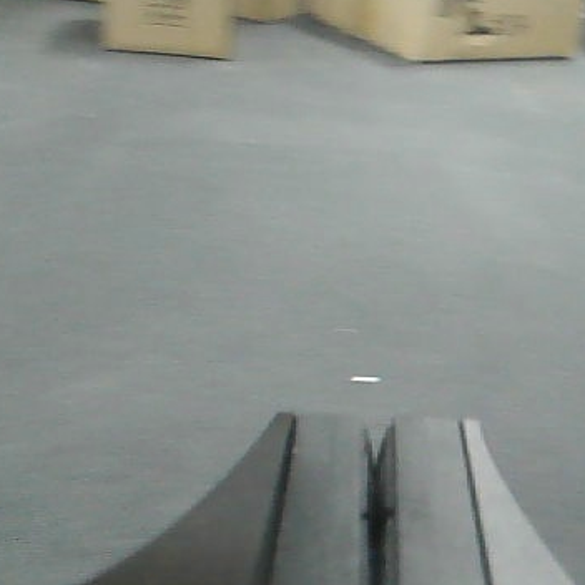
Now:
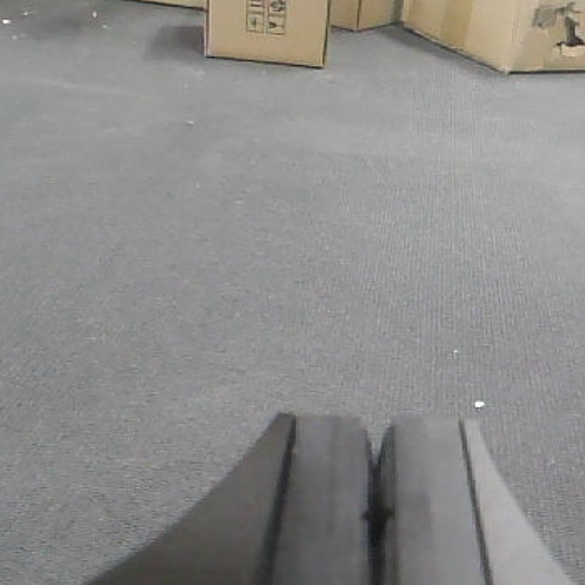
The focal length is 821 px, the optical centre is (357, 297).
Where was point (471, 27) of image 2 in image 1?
[376, 17]
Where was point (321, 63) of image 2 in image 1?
[225, 55]
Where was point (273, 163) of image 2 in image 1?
[174, 154]
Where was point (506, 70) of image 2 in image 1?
[412, 59]
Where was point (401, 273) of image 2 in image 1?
[300, 258]
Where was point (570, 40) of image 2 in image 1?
[473, 29]
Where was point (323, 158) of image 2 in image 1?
[225, 148]
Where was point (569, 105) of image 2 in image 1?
[473, 93]
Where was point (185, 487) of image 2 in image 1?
[68, 475]
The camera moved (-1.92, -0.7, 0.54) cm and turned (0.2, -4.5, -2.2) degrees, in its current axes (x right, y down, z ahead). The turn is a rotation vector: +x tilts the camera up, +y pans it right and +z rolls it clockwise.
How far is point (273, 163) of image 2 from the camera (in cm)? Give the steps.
Same point in image 1: (174, 154)
Lens distortion: small
With the camera's turn undone = (174, 154) rotated by (-0.2, 4.5, 2.2) degrees = (246, 153)
Parallax in x = 246 − 273 = -27 px
Pixels from centre = 246 − 357 = -111 px
Depth = (focal length × move right − pixels from centre × move ahead) ÷ parallax = (821 × (-1.92) − (-111) × 0.54) ÷ (-27) = (-1576.32 − (-59.94)) ÷ (-27) = -1516.38 ÷ (-27) = 56.2 cm
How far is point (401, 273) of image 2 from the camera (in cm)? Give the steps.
Same point in image 1: (300, 258)
Lens distortion: small
With the camera's turn undone = (300, 258) rotated by (-0.2, 4.5, 2.2) degrees = (366, 260)
Parallax in x = 366 − 401 = -35 px
Pixels from centre = 366 − 357 = 9 px
Depth = (focal length × move right − pixels from centre × move ahead) ÷ parallax = (821 × (-1.92) − 9 × 0.54) ÷ (-35) = (-1576.32 − 4.86) ÷ (-35) = -1581.18 ÷ (-35) = 45.2 cm
